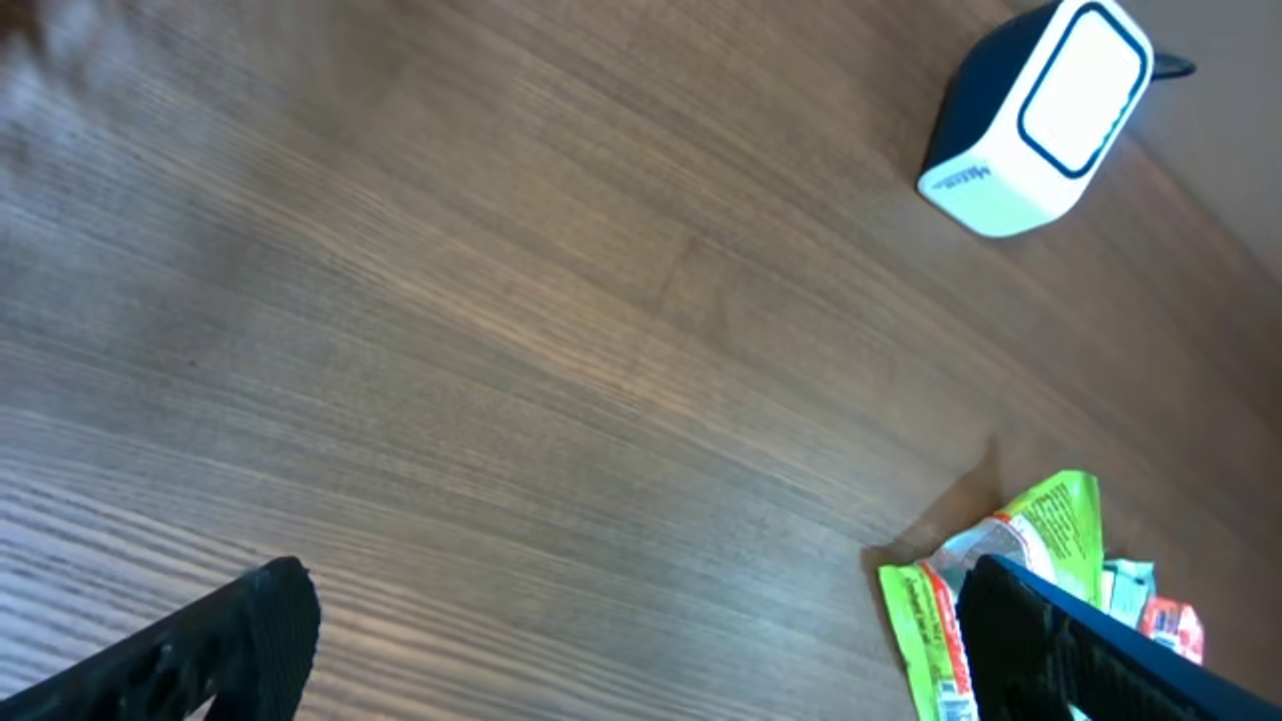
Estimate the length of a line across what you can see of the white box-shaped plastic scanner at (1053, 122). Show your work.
Physical span ~ 10.1 cm
Opposite edges: (962, 67), (1104, 153)
Span in the image = sqrt((1104 - 962)**2 + (153 - 67)**2) = 166 px
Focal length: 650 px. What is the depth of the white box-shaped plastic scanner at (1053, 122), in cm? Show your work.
Depth = focal length * physical span / span in the image = 650 * 10.1 / 166 = 39.5 cm
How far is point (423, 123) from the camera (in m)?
0.298
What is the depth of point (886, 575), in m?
0.403
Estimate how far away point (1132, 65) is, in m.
0.384
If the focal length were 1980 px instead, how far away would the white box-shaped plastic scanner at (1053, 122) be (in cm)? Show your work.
Depth = focal length * physical span / span in the image = 1980 * 10.1 / 166 = 120.5 cm
